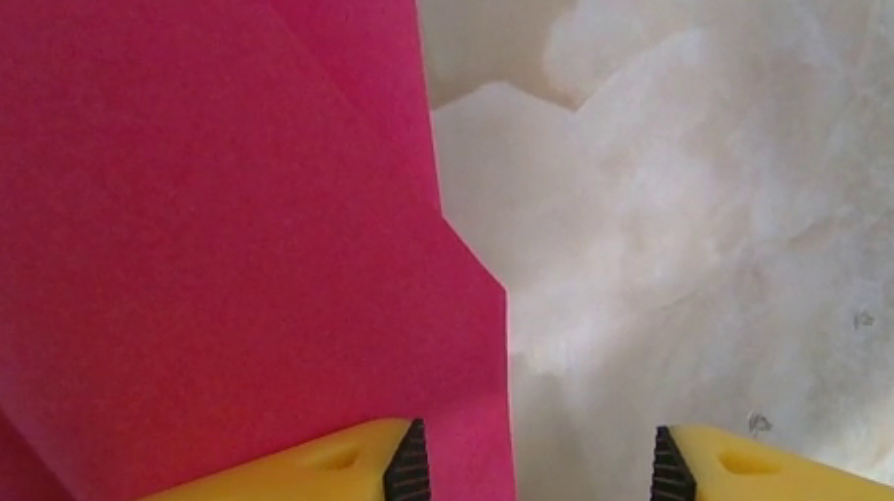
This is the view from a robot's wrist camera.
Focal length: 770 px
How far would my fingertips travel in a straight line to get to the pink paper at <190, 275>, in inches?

roughly 1.8 inches

